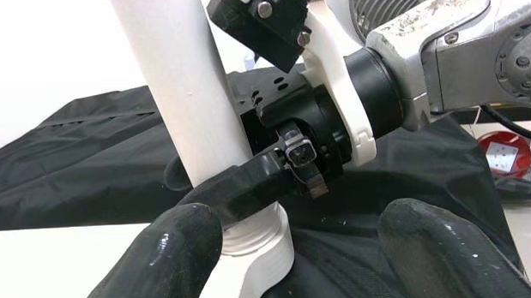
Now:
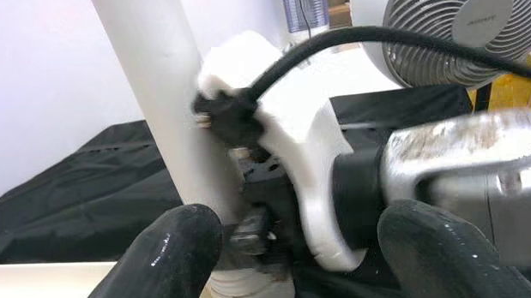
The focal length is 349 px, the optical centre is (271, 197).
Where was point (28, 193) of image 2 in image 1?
out of view
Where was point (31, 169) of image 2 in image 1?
out of view
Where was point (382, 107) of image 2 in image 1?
hidden
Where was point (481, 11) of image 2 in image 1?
out of view
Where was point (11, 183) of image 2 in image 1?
out of view
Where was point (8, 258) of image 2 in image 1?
out of view
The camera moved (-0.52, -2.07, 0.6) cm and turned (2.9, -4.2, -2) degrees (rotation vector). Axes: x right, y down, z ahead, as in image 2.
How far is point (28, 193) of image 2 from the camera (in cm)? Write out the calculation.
Match in image 1: out of view, so can't triangulate
Estimated depth ≈ 48.7 cm
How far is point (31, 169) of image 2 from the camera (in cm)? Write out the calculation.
Match in image 1: out of view, so can't triangulate
Estimated depth ≈ 55.4 cm
